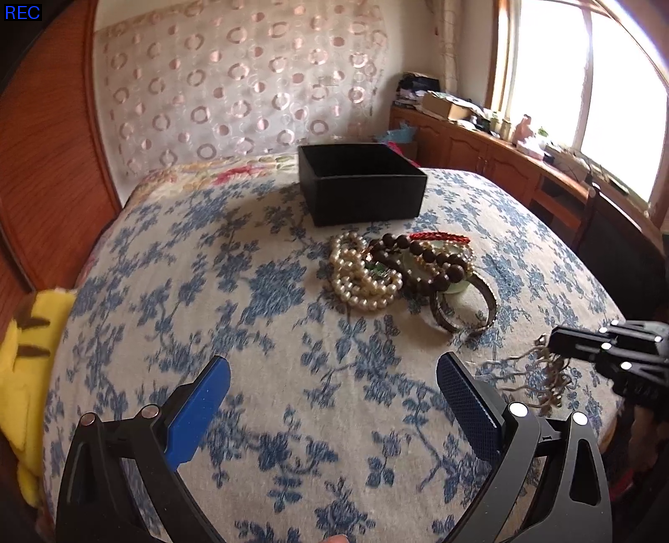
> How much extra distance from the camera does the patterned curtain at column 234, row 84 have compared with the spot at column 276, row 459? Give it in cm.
126.5
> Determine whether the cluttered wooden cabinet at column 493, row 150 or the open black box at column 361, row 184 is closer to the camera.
open black box
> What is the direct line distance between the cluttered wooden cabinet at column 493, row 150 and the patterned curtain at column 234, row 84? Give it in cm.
183.8
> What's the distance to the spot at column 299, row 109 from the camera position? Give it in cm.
170.6
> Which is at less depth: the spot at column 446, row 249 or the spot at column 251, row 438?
spot at column 251, row 438
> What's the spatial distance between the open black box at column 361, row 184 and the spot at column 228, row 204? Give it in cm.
17.9
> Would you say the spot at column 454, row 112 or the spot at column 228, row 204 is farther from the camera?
spot at column 454, row 112
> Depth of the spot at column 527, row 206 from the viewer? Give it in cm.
103.7
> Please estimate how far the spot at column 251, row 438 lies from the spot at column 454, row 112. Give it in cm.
196.7
